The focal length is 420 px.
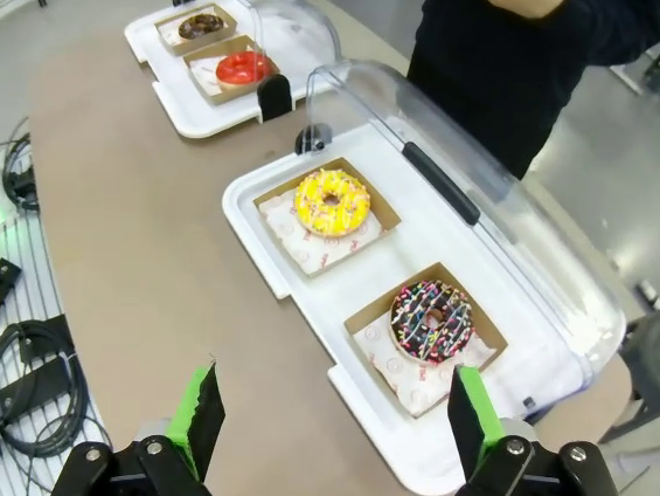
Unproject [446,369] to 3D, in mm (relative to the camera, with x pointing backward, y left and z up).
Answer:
(-447, -130, -134)

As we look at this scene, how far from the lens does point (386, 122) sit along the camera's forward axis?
37.7 centimetres

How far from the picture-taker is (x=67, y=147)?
61.4cm

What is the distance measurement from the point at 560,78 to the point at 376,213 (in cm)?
36.9

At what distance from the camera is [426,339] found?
43.3 cm

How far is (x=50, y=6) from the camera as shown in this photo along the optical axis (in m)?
2.32

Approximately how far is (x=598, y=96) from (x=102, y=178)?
9.264ft

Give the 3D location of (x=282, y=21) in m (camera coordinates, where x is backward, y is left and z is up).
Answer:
(-0.600, 0.075, 0.357)

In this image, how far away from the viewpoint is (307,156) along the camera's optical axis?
57.2cm

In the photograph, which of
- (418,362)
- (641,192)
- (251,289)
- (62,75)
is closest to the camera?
(418,362)

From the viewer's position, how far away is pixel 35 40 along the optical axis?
2071 millimetres

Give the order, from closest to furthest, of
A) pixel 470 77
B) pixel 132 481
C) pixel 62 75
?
pixel 132 481
pixel 470 77
pixel 62 75

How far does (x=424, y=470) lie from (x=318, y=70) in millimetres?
443

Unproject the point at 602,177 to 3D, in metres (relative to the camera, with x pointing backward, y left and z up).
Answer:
(-1.884, -1.429, 0.380)

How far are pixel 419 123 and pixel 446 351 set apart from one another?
23.8 cm

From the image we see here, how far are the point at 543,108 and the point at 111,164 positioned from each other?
705 mm

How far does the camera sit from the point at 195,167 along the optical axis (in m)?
0.59

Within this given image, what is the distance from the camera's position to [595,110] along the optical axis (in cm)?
216.4

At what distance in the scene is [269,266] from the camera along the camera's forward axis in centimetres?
48.9

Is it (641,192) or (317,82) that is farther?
(641,192)

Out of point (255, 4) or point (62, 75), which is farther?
point (62, 75)

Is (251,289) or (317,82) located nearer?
(317,82)

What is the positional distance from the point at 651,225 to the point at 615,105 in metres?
0.96
